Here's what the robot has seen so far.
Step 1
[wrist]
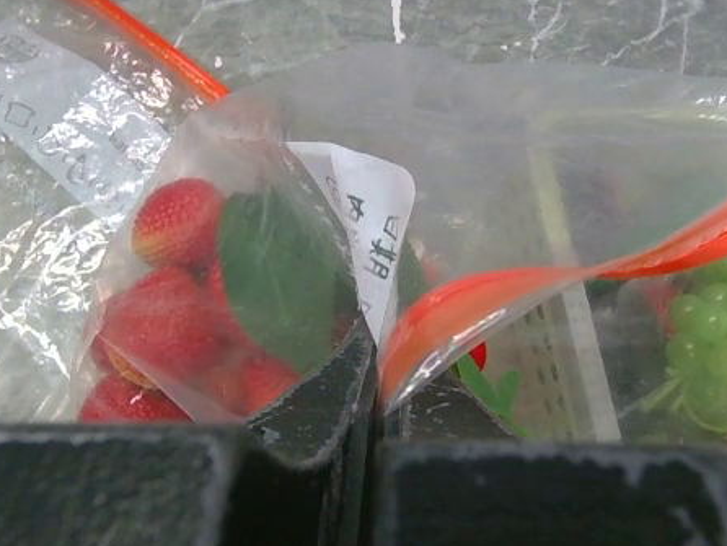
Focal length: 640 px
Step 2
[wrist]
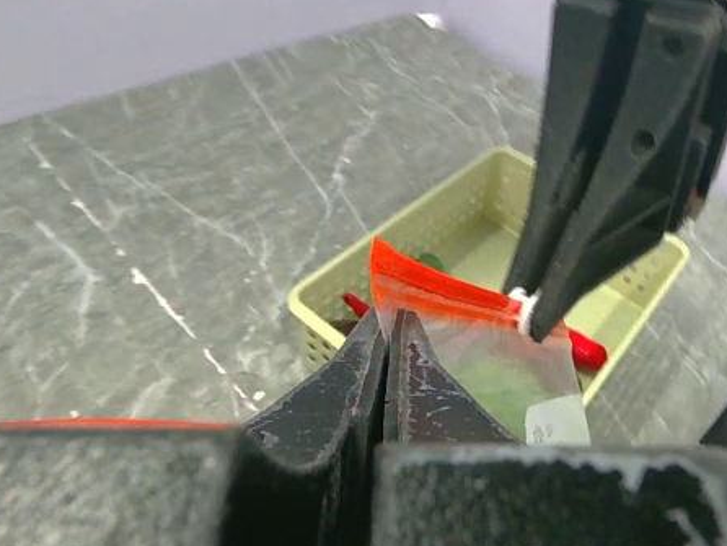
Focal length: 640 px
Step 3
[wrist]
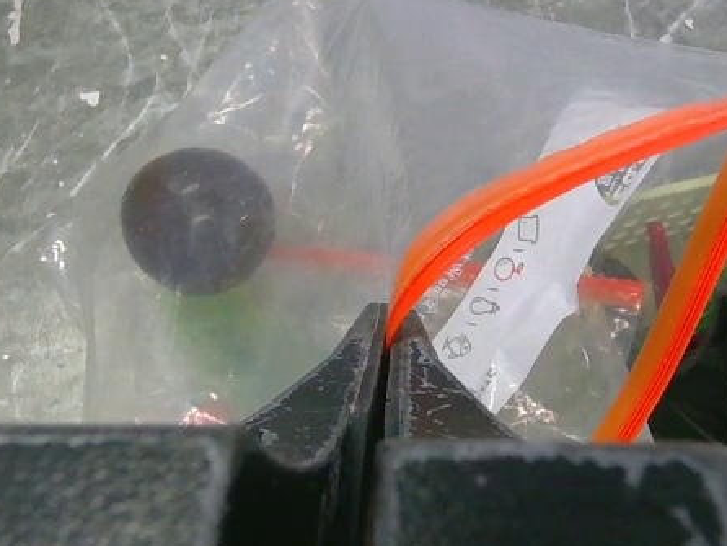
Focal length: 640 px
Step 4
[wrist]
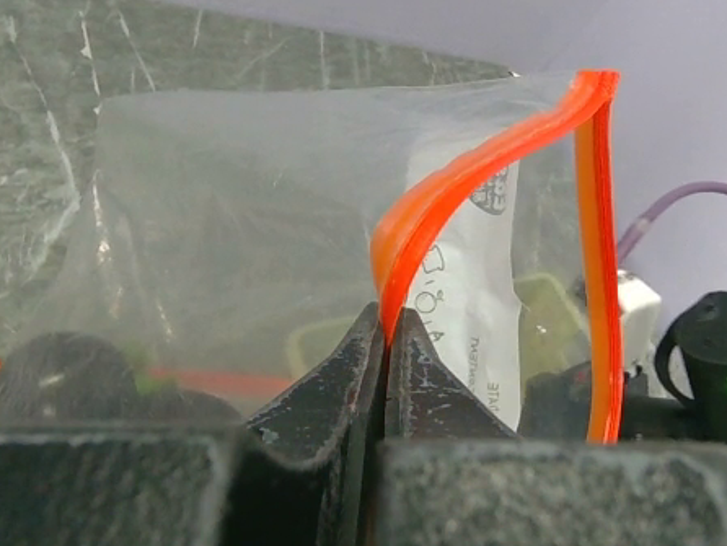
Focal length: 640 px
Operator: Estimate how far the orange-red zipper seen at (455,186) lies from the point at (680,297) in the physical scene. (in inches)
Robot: 30.1 inches.
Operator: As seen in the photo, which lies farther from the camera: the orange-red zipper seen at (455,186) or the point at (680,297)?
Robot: The point at (680,297).
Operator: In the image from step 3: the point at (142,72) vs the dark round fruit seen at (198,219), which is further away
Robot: The point at (142,72).
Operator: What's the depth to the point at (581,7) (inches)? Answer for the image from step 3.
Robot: 18.4 inches.
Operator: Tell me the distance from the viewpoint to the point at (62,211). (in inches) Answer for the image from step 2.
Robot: 24.5 inches.
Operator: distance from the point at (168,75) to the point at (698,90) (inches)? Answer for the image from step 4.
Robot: 24.6 inches.
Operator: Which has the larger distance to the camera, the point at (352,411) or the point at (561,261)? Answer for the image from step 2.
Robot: The point at (561,261).
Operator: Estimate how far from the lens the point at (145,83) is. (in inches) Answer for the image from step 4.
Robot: 23.7 inches.
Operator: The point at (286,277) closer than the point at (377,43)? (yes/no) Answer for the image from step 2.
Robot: Yes.
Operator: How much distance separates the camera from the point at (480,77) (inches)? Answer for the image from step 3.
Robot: 16.5 inches.
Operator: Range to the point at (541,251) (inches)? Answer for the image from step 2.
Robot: 9.3 inches.
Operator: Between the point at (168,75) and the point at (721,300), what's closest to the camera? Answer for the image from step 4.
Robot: The point at (721,300).
